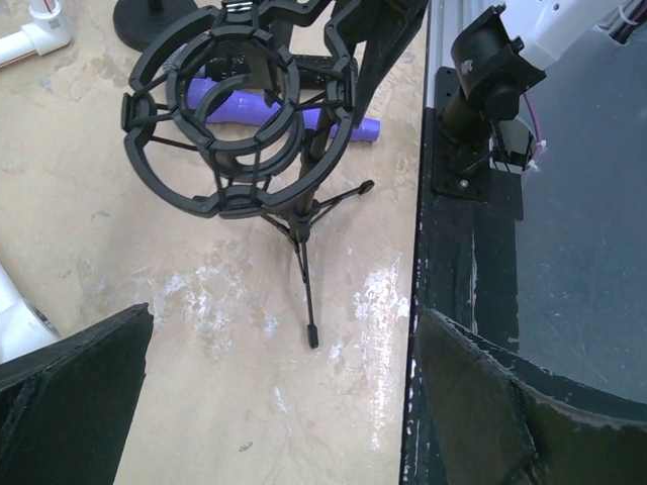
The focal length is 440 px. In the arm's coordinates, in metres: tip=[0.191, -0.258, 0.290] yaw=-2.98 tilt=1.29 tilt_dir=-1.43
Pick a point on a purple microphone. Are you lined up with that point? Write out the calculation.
Purple microphone: at (246, 110)
Going straight down, the gripper lands at: (269, 402)
Gap right in the image ≈ -0.041 m
Gap up in the image ≈ 0.304 m
Image right, in the arm's axes = (cos(yaw), sin(yaw)) = (cos(-2.98), sin(-2.98)) = (-0.987, -0.161)
Image up, in the arm's axes = (-sin(yaw), cos(yaw)) = (0.161, -0.987)
Move = gap right * image right + gap up * image up = -0.041 * (-0.987, -0.161) + 0.304 * (0.161, -0.987) = (0.089, -0.293) m
New position = tip + move = (0.191, -0.258) + (0.089, -0.293) = (0.280, -0.551) m
Length of the move = sqrt(0.089^2 + (-0.293)^2) = 0.306 m
Lined up (within 0.02 m)? 0.306 >= 0.02, so no
